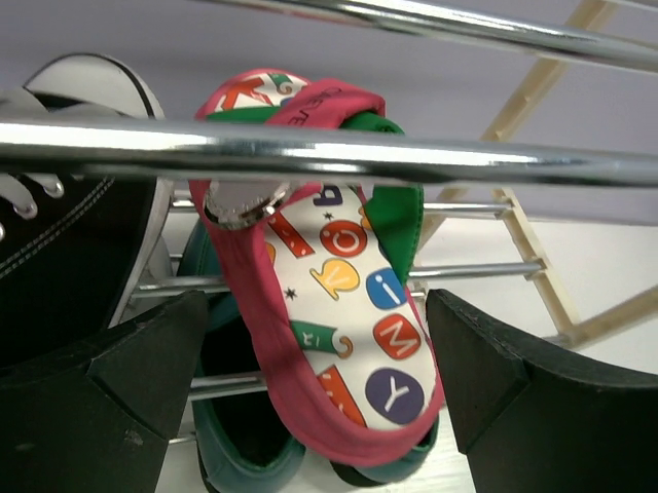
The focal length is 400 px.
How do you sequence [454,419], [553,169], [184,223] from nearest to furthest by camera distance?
[553,169] < [454,419] < [184,223]

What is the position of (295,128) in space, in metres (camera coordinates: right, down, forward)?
(-0.007, -0.023, 0.074)

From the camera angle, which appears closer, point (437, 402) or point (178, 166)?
point (178, 166)

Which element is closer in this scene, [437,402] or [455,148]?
[455,148]

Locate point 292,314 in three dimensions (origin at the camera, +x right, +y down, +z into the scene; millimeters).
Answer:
(-18, 28, 183)

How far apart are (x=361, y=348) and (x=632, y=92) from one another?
1.500ft

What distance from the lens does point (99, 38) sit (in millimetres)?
326

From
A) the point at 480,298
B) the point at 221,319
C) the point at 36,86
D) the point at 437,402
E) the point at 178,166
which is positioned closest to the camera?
the point at 178,166

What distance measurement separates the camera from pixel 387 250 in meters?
0.220

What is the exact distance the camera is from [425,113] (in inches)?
17.21

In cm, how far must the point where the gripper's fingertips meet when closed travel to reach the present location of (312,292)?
4.4

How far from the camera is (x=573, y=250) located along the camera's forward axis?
61.3cm

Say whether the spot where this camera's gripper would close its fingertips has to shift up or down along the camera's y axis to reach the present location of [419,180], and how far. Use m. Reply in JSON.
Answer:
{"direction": "up", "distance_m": 0.031}

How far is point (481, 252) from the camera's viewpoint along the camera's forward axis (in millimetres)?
561

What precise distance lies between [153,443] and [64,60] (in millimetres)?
231

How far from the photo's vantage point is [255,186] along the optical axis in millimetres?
186

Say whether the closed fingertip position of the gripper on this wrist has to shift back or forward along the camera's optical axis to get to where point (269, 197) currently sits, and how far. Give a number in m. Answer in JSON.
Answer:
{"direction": "forward", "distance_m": 0.030}

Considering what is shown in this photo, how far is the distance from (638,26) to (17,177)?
0.490 metres

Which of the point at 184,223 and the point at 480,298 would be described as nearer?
the point at 184,223

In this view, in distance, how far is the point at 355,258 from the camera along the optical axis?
21.2 cm

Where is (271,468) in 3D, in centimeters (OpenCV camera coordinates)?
(-3.5, 12.6, 23.2)

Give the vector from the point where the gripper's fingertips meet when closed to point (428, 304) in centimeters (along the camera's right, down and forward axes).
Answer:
(4.2, 0.4, 0.2)

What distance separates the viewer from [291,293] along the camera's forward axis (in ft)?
0.619

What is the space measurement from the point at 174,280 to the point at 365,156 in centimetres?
18.0

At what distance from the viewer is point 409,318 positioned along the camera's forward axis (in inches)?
7.91

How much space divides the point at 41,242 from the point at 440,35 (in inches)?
6.48
